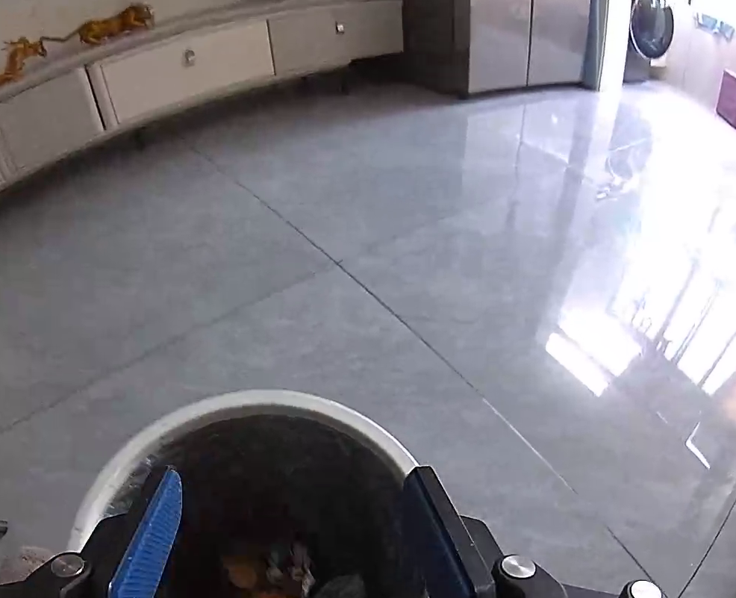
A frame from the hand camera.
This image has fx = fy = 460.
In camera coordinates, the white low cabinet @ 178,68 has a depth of 48 inches.
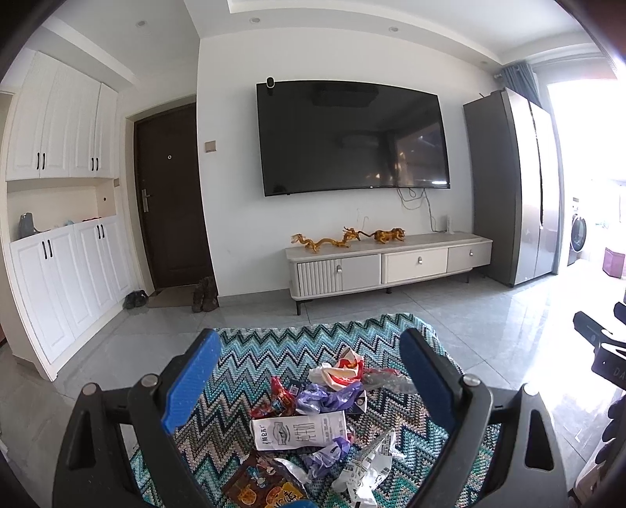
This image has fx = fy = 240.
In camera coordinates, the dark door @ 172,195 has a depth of 85 inches.
